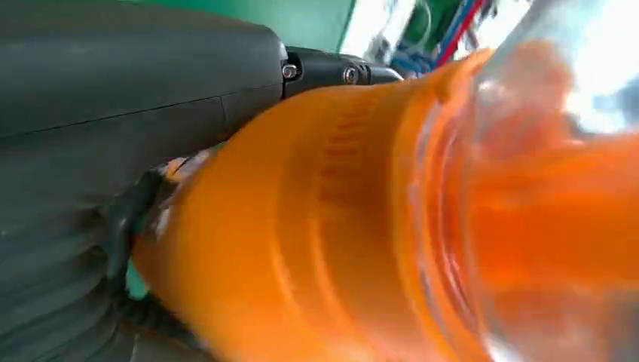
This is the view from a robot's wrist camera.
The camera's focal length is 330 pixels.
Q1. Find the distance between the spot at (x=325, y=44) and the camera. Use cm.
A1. 78.3

